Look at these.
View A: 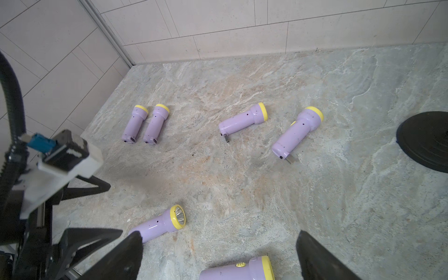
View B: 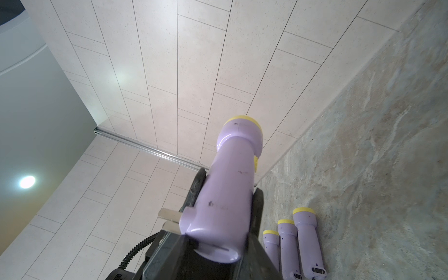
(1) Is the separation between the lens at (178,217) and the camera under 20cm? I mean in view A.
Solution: No
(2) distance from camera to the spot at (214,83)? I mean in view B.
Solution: 52.3cm
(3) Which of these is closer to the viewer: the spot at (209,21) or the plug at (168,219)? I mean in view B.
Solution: The plug at (168,219)
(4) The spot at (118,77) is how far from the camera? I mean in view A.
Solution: 79.0cm
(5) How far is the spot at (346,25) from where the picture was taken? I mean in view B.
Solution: 36.7cm
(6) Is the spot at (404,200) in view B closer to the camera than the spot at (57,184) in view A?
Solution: No
